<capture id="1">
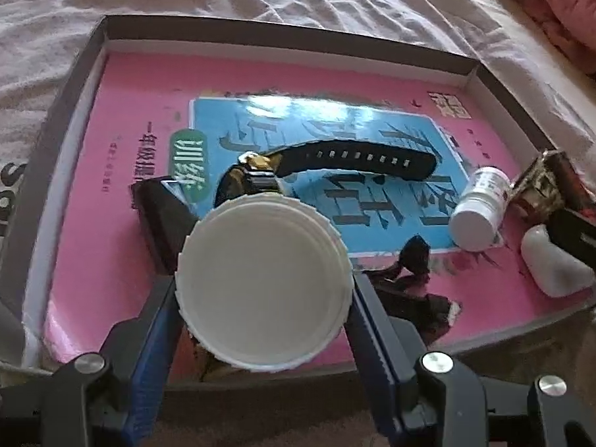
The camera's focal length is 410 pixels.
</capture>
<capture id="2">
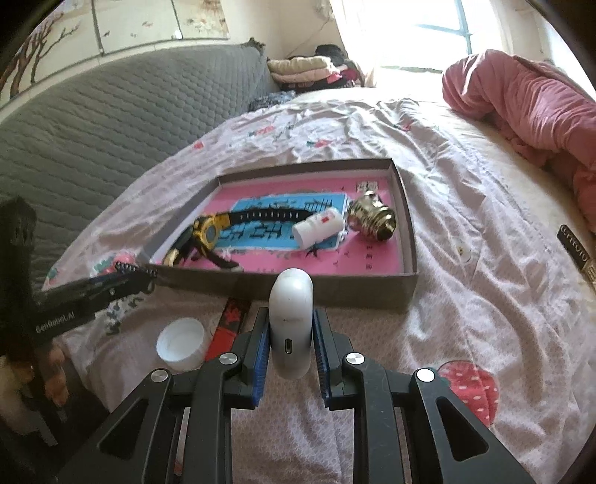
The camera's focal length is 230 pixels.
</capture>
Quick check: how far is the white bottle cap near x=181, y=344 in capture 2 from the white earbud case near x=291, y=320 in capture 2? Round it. 13 cm.
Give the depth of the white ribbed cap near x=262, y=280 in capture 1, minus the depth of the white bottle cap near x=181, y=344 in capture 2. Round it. -6 cm.
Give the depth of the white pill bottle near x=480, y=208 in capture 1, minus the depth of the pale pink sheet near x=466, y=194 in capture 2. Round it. -6 cm.
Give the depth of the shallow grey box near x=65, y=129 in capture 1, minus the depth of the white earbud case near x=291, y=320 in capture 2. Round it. 8 cm.
